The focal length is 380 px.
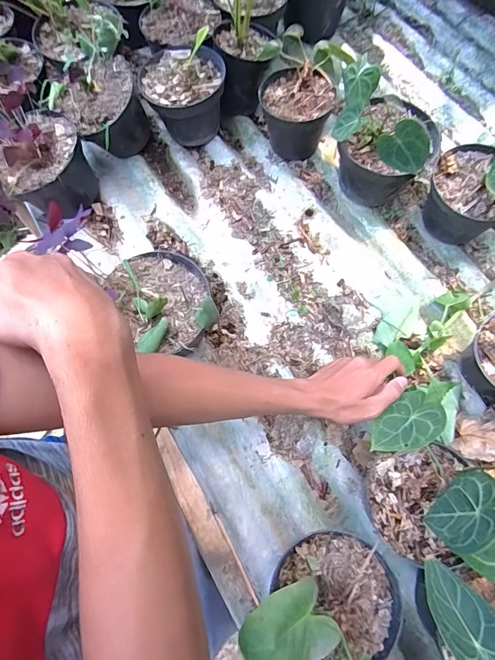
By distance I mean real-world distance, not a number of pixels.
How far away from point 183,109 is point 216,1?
30.9 centimetres

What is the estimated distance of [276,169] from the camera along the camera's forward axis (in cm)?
72.1

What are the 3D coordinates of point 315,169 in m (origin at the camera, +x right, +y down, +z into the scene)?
(0.128, -0.304, 0.720)

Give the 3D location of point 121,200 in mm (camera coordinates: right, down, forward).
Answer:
(-226, -233, 686)

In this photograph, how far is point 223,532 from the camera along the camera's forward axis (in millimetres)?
509

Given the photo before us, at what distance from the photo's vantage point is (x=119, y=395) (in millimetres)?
227

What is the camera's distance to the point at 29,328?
216 mm

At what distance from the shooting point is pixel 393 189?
63.0cm

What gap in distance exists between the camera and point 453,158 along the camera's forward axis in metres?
0.600

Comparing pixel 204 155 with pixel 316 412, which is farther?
pixel 204 155

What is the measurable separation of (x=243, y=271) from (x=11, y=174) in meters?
0.382

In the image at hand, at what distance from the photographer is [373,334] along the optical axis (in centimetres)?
60.1

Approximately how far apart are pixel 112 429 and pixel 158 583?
0.088 meters

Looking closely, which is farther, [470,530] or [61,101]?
[61,101]

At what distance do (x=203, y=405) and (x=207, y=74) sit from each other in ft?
1.950

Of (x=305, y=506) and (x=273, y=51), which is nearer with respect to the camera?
(x=305, y=506)

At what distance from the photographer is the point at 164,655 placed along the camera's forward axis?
206 mm

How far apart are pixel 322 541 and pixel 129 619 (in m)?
0.277

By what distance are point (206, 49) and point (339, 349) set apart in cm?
56.7

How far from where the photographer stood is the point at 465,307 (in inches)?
23.08

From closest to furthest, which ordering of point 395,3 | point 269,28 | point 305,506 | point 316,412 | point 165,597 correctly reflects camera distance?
point 165,597, point 316,412, point 305,506, point 269,28, point 395,3

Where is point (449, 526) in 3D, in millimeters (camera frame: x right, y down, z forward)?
(199, 193, 375)

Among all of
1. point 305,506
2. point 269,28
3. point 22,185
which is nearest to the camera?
point 305,506
